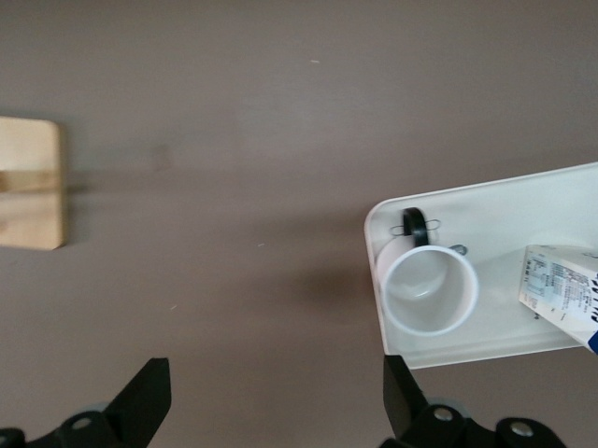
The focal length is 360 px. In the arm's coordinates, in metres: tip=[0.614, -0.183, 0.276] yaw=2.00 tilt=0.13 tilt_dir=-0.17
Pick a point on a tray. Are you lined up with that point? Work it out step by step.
Tray: pixel (495, 218)
Spot straight below the gripper: (310, 233)
Offset right in the image ≈ 0.219 m
Offset up in the image ≈ 0.016 m
Image right, in the arm's axes = (cos(yaw), sin(yaw)) = (cos(2.00), sin(2.00)) = (-0.416, 0.909)
Image up, in the arm's axes = (-sin(yaw), cos(yaw)) = (-0.909, -0.416)
Move = offset right × image right + offset up × image up = 0.219 × (-0.416, 0.909) + 0.016 × (-0.909, -0.416) = (-0.106, 0.192) m
New position = tip + move = (0.614, -0.183) + (-0.106, 0.192) = (0.508, 0.009) m
Distance to move = √((-0.106)² + 0.192²) = 0.219 m
Lined up (within 0.02 m)? 0.219 ≥ 0.02, so no
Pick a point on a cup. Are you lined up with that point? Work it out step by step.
Cup: pixel (428, 282)
Spot straight below the gripper: (310, 233)
Offset right in the image ≈ 0.144 m
Offset up in the image ≈ -0.062 m
Image right, in the arm's axes = (cos(yaw), sin(yaw)) = (cos(2.00), sin(2.00)) = (-0.416, 0.909)
Image up, in the arm's axes = (-sin(yaw), cos(yaw)) = (-0.909, -0.416)
Move = offset right × image right + offset up × image up = 0.144 × (-0.416, 0.909) + (-0.062) × (-0.909, -0.416) = (-0.004, 0.157) m
New position = tip + move = (0.614, -0.183) + (-0.004, 0.157) = (0.610, -0.026) m
Distance to move = √((-0.004)² + 0.157²) = 0.157 m
Lined up (within 0.02 m)? 0.157 ≥ 0.02, so no
